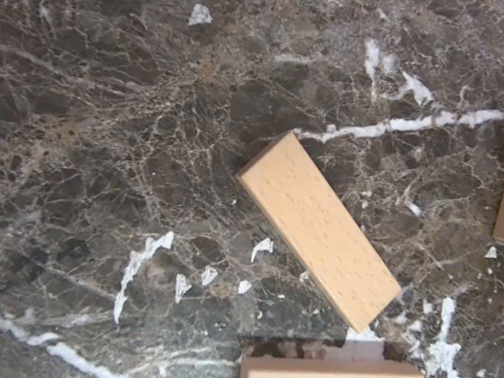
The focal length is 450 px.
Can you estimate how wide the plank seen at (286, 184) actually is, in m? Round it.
0.03m
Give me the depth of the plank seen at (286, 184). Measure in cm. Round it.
20cm
